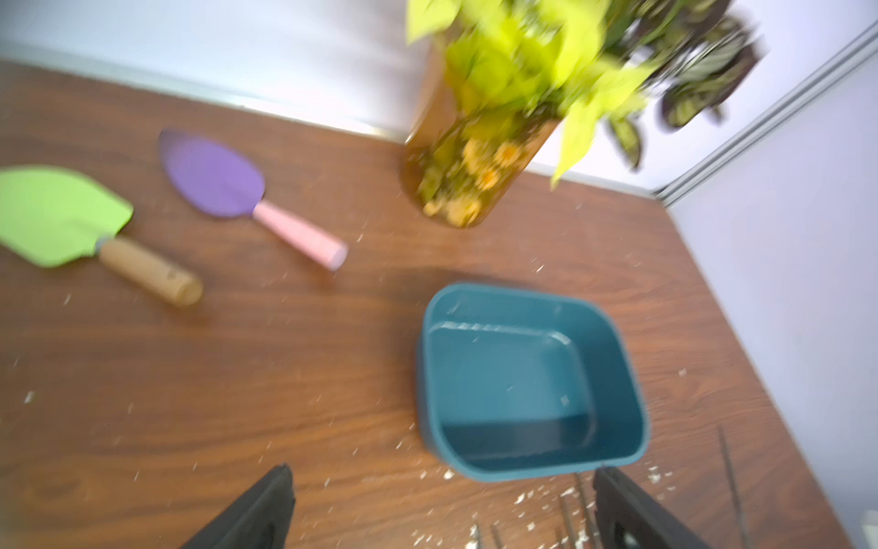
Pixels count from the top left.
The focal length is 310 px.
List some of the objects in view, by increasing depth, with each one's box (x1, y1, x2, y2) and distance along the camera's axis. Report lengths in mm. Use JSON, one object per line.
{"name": "purple trowel", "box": [159, 129, 348, 271], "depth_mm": 319}
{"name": "teal plastic bin", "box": [418, 284, 649, 482], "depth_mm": 351}
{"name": "glass vase", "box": [401, 48, 559, 228], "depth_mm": 359}

